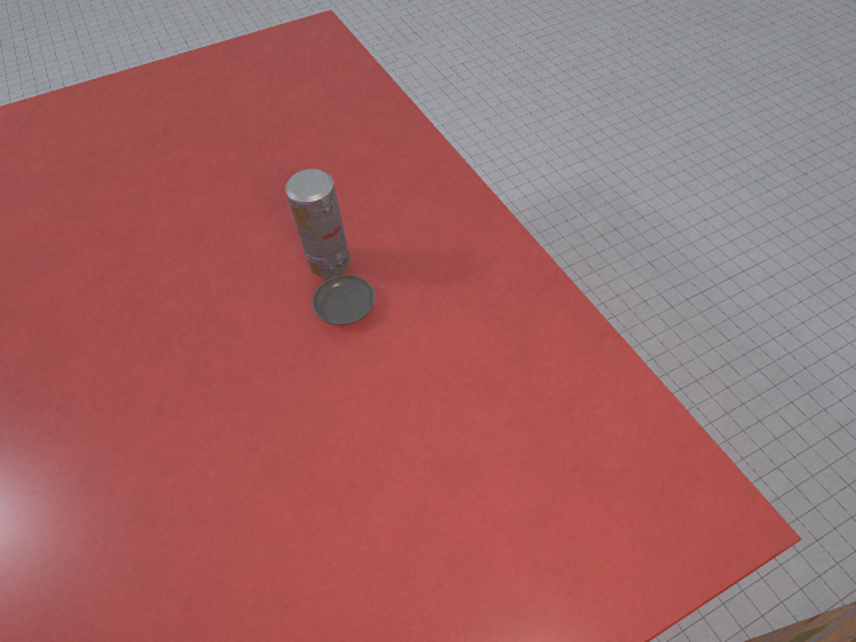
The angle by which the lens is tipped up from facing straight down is 36 degrees.
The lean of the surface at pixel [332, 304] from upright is 90 degrees.
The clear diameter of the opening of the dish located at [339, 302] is 2.8 inches.
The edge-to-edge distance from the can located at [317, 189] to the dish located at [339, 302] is 0.3 inches.
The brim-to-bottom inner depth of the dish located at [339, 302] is 0.4 inches.
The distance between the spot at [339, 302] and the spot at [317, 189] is 5.6 inches.
